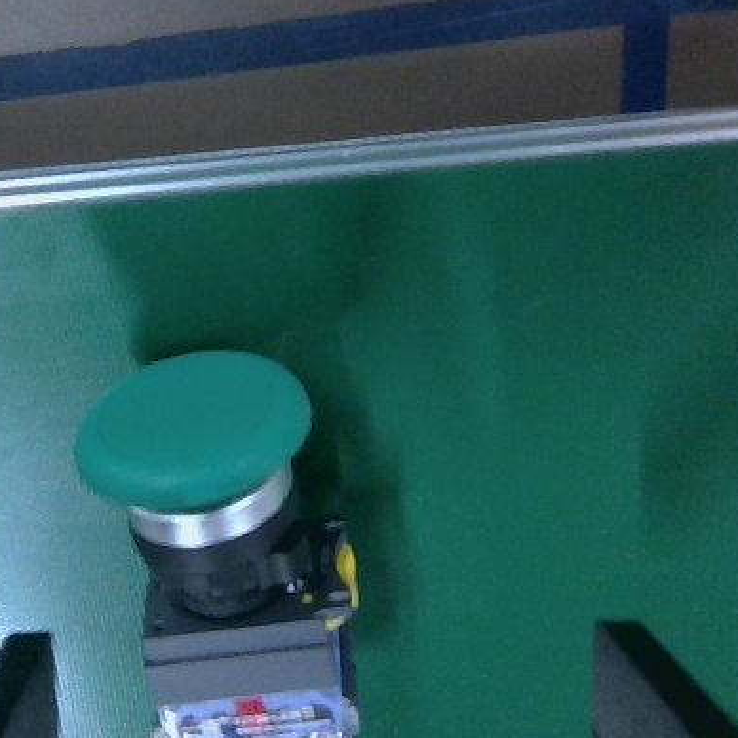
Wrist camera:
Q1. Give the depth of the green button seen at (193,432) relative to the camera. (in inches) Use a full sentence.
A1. The camera sees the green button seen at (193,432) at a depth of 5.6in.

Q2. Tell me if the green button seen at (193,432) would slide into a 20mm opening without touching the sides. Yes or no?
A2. No.

